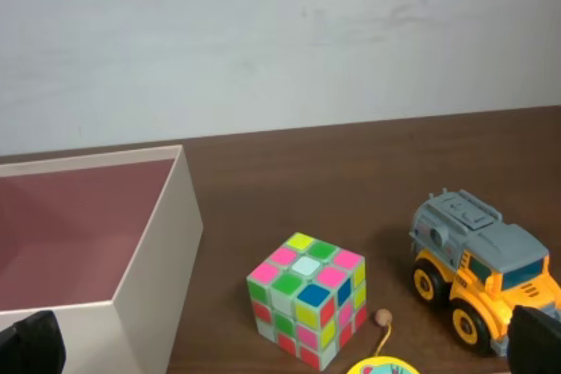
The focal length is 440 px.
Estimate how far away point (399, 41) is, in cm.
55.4
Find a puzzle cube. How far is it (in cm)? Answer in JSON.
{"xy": [306, 284], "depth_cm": 27.0}
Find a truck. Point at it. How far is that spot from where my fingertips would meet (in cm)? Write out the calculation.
Where the fingertips would meet: pixel (272, 334), depth ≈ 9.5 cm
Truck: pixel (483, 276), depth ≈ 26.2 cm
Ahead = object depth - fingertip depth = 26.2 - 9.5 = 16.7 cm
Right of the fingertips ≈ 12.6 cm
Down from the fingertips ≈ 2.7 cm
Straight-line distance = √(ahead² + right² + down²) = √(16.7² + 12.6² + 2.7²) = 21.1 cm
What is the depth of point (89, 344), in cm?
23.8
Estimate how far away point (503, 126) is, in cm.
54.9
